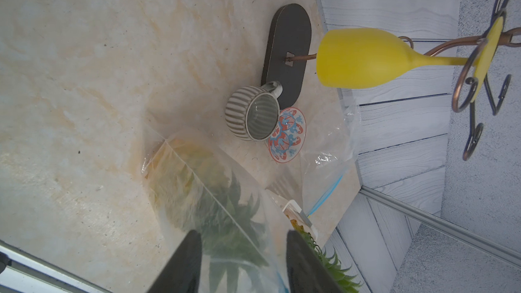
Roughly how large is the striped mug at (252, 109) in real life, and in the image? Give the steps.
Real size ≈ 10.6 cm
Endpoints: (226, 106), (279, 113)
Apparent size = sqrt((279 - 226)^2 + (113 - 106)^2) = 53 px
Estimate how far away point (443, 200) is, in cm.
66.3
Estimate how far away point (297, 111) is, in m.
0.475
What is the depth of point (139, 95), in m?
0.322
